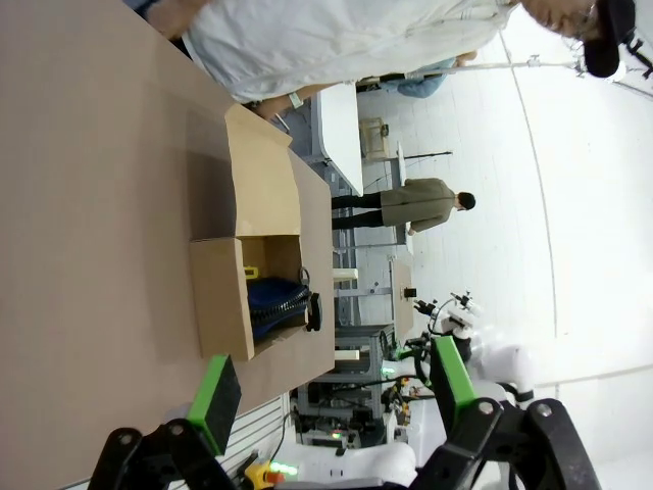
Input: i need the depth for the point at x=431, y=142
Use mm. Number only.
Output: 4562
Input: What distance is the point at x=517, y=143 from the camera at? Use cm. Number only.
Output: 412.2
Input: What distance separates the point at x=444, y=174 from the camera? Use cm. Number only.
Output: 446.9
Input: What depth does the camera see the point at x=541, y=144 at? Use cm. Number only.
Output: 399.6
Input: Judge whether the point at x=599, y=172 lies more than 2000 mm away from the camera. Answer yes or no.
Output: yes
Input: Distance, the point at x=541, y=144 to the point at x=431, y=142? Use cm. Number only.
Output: 146.2
